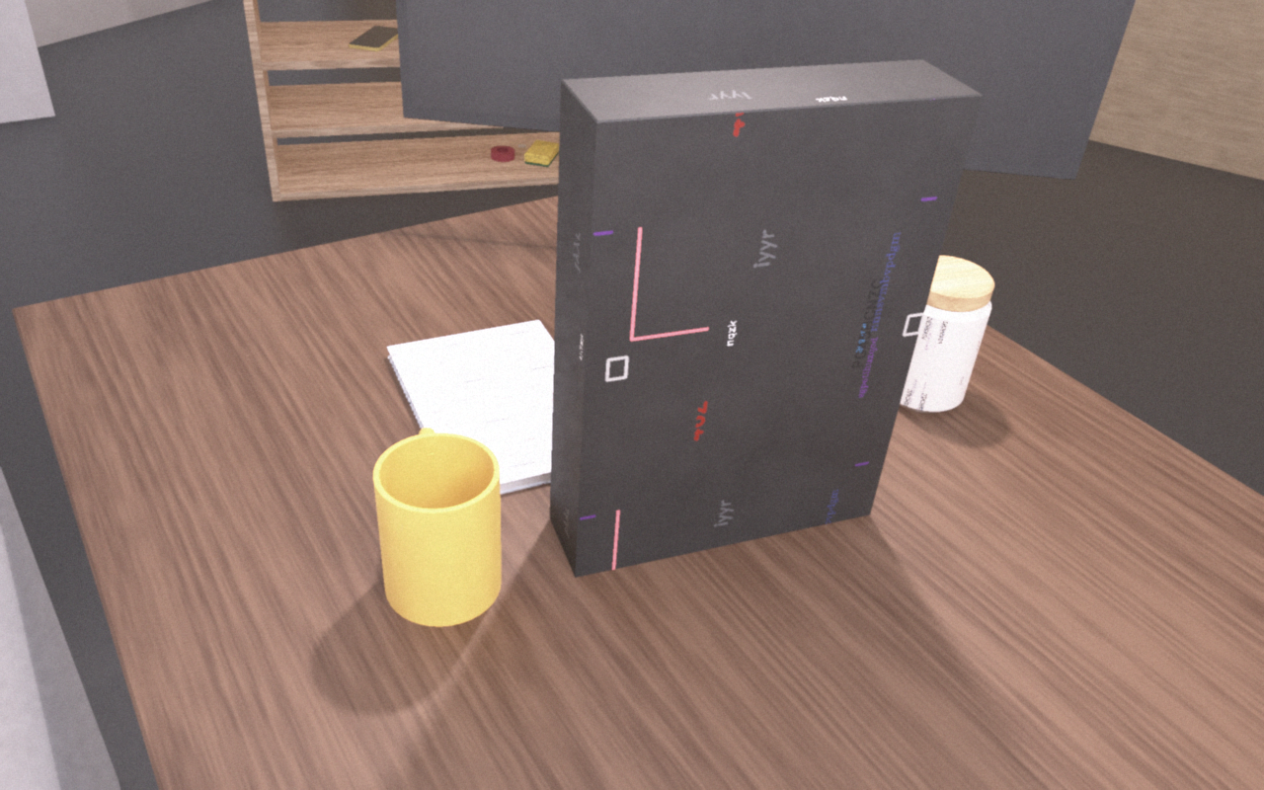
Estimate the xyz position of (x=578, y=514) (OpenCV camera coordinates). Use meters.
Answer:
(-0.031, 0.070, 0.601)

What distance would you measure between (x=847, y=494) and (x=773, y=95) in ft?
0.92

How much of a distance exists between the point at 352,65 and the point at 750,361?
75.82 inches

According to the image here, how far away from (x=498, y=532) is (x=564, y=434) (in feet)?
0.22

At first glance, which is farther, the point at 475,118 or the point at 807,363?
the point at 475,118

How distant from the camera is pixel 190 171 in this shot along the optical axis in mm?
2467

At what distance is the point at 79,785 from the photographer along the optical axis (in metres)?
0.68

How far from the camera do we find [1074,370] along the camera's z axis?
2007 millimetres

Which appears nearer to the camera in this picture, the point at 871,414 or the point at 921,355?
the point at 871,414

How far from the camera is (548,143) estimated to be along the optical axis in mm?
2628

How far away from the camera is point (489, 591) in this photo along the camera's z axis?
60.1 cm

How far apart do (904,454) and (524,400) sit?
10.99 inches

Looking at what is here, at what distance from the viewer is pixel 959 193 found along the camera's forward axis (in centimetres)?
266.1

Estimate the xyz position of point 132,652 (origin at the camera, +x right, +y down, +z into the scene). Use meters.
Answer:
(-0.272, 0.140, 0.565)

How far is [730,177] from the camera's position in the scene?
0.50 m

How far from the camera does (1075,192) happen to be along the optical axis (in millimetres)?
2716

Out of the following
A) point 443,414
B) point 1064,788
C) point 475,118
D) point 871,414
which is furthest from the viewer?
point 475,118
